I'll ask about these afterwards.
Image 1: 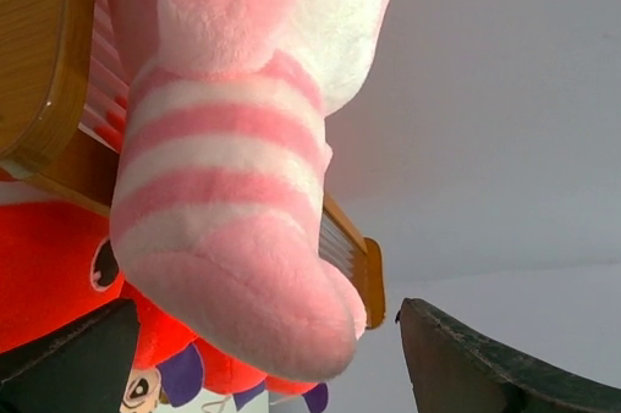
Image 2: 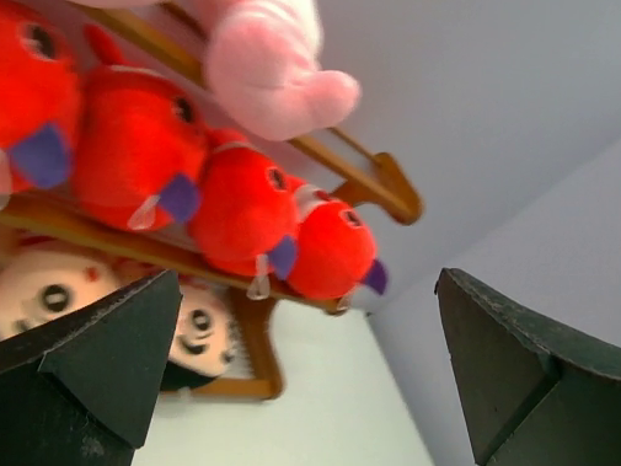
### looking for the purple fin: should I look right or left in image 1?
left

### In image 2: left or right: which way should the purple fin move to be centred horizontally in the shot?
right

